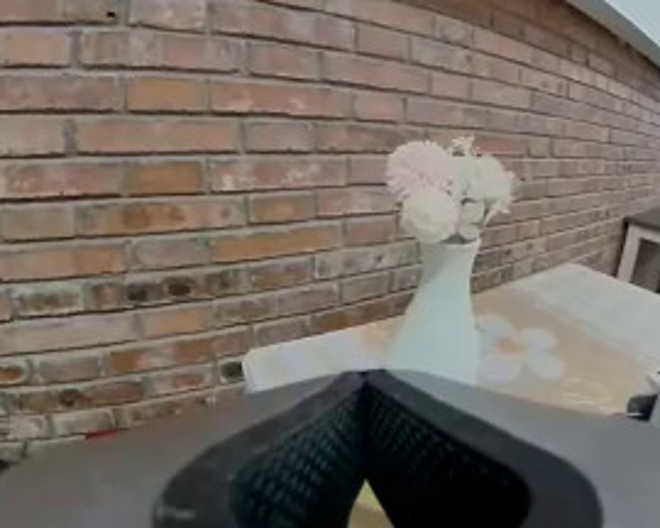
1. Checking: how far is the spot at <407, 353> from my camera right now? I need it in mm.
391 millimeters.
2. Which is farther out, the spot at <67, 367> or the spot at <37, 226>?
The spot at <67, 367>.
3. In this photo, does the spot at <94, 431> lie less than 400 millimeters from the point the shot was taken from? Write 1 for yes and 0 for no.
0
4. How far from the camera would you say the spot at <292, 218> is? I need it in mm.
638 millimeters.
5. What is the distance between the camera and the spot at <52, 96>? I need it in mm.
408 millimeters.
